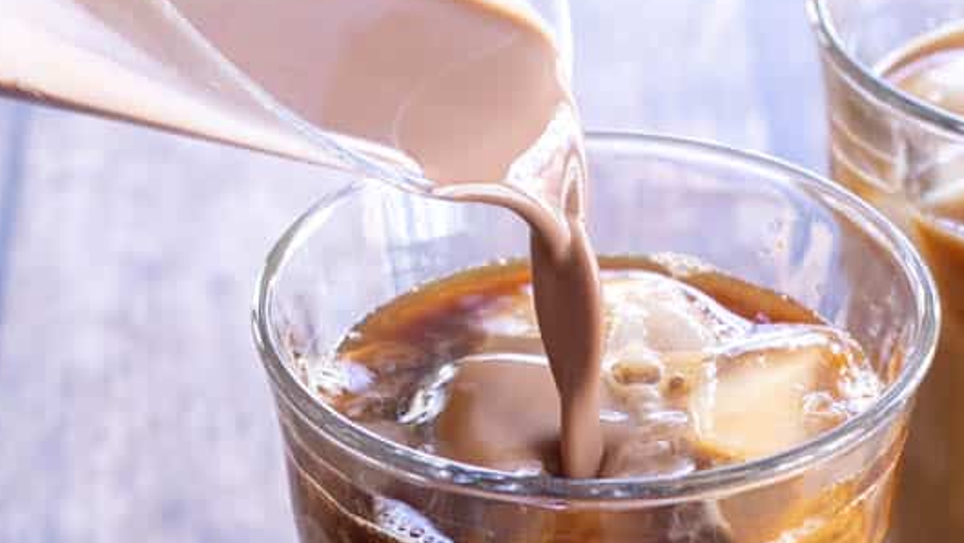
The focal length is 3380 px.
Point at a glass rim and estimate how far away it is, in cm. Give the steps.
Position in the image: (613, 487)
Endpoints: (274, 383), (935, 328)
Size in pixels = sqrt((935 - 274)^2 + (383 - 328)^2) = 663 px
Actual size: about 8.7 cm
Distance = focal length * actual size / size in pixels = 3380 * 8.7 / 663 = 44.4 cm
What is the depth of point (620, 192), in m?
0.507
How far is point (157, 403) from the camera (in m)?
0.658
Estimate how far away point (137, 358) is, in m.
0.669
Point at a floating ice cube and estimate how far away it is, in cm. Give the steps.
Position in the image: (777, 392)
Endpoints: (695, 423), (862, 361)
Size in pixels = sqrt((862 - 695)^2 + (423 - 361)^2) = 178 px
Actual size: about 2.5 cm
Distance = focal length * actual size / size in pixels = 3380 * 2.5 / 178 = 47.5 cm
